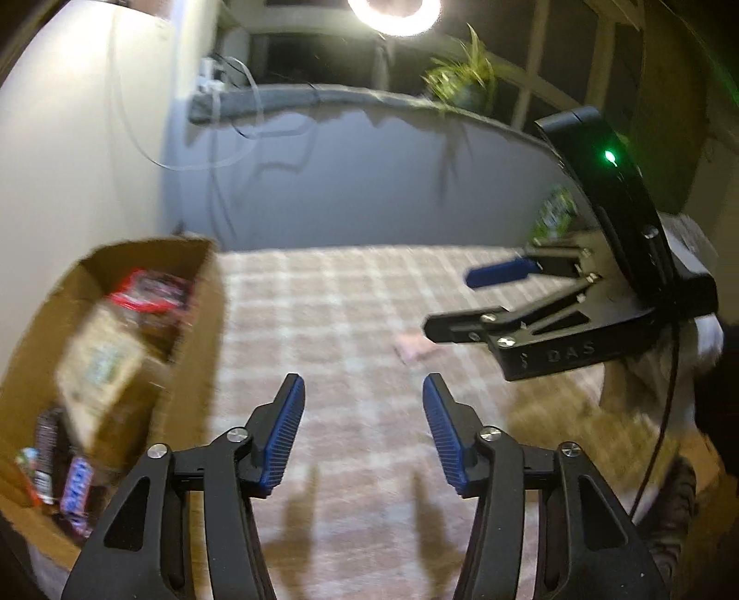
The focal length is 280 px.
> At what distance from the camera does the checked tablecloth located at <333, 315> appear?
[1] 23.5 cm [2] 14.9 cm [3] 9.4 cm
[1]
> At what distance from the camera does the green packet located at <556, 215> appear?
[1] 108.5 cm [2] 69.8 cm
[2]
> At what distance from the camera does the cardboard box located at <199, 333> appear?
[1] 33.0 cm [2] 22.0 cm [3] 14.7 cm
[3]
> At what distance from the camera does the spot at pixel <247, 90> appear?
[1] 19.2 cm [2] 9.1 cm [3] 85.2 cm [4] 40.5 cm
[4]
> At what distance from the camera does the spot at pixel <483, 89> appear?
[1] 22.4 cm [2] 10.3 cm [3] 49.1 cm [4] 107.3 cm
[3]
